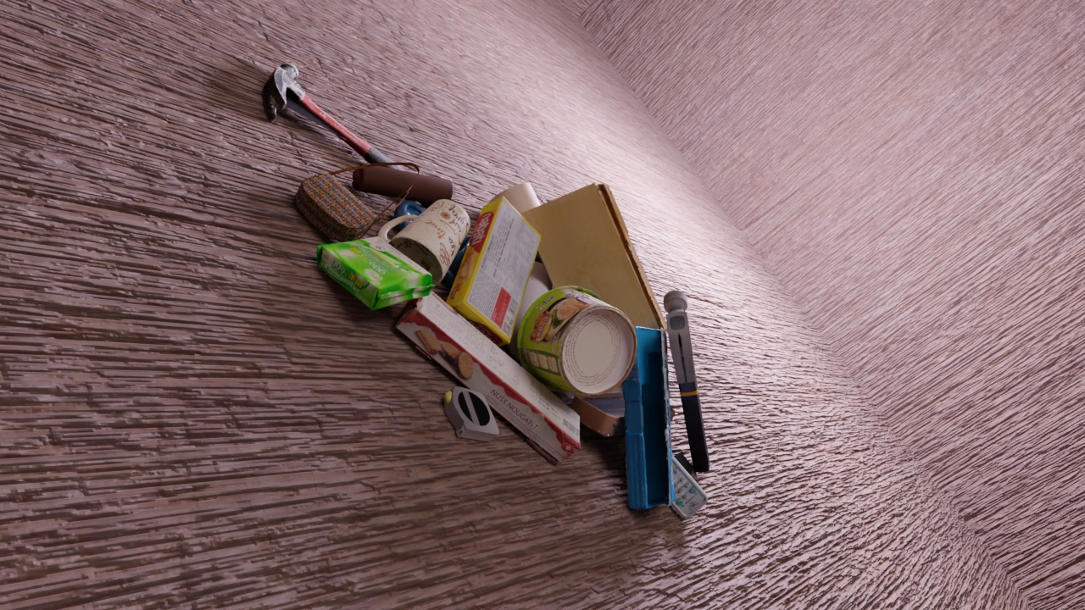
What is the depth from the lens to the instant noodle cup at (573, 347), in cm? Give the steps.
Edge pixels: (511, 341), (636, 341)
Actual size parallel to the image plane ~ 16.3 cm
Size in the image = 636 - 511 = 125 px
Focal length ~ 780 px
Depth = focal length * actual size / size in the image = 780 * 16.3 / 125 = 101.7 cm
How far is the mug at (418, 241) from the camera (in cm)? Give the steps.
Edge pixels: (383, 225), (444, 277)
Actual size parallel to the image plane ~ 10.5 cm
Size in the image = sqrt((444 - 383)**2 + (277 - 225)**2) = 80 px
Depth = focal length * actual size / size in the image = 780 * 10.5 / 80 = 102.4 cm
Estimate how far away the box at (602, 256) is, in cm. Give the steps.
Edge pixels: (592, 183), (651, 328)
Actual size parallel to the image plane ~ 23.9 cm
Size in the image = sqrt((651 - 592)**2 + (328 - 183)**2) = 157 px
Depth = focal length * actual size / size in the image = 780 * 23.9 / 157 = 118.7 cm
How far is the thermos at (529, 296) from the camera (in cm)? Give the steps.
Edge pixels: (544, 266), (514, 358)
Actual size parallel to the image plane ~ 14.5 cm
Size in the image = sqrt((544 - 514)**2 + (358 - 266)**2) = 97 px
Depth = focal length * actual size / size in the image = 780 * 14.5 / 97 = 116.6 cm
